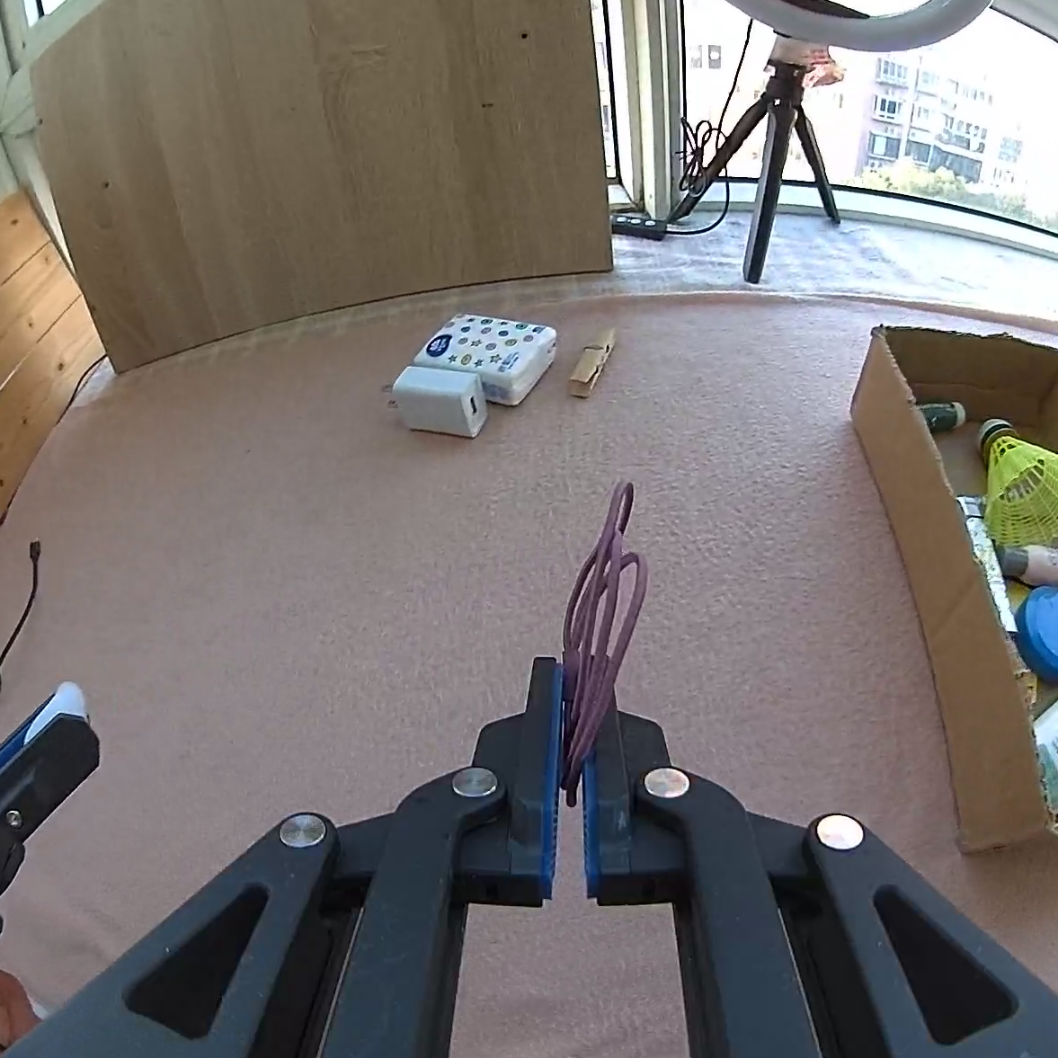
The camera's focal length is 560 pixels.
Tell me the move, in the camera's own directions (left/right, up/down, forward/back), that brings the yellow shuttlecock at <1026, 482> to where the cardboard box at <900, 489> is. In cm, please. 6.8 centimetres left, 0.4 centimetres down and 2.8 centimetres forward
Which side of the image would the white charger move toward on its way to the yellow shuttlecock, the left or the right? Right
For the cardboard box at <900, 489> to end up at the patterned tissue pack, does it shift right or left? Left
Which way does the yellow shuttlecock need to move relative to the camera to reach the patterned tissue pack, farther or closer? Farther
